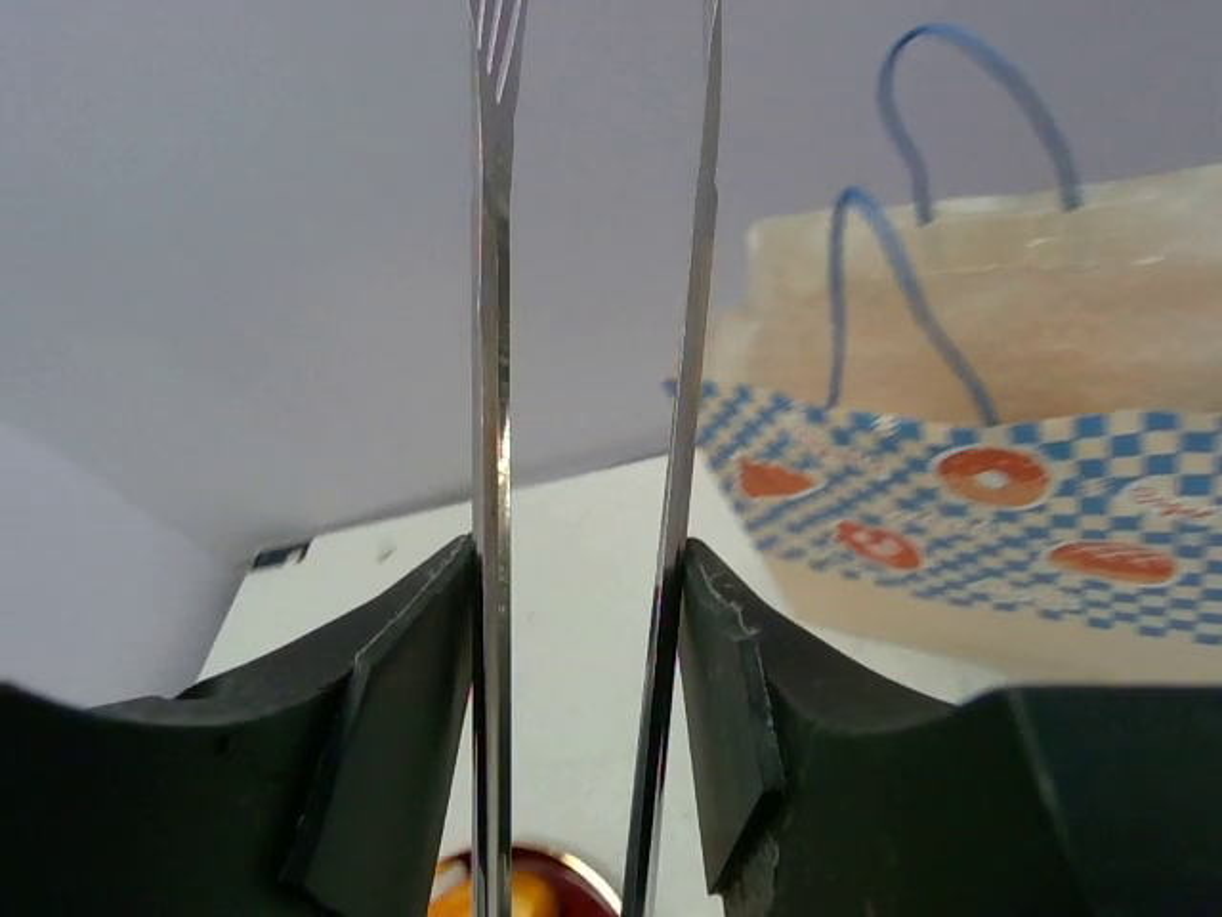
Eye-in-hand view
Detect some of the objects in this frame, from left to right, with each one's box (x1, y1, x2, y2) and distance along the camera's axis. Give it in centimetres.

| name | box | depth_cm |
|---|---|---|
| small black object | [250, 541, 311, 571] | 104.3 |
| paper bag | [699, 166, 1222, 682] | 31.4 |

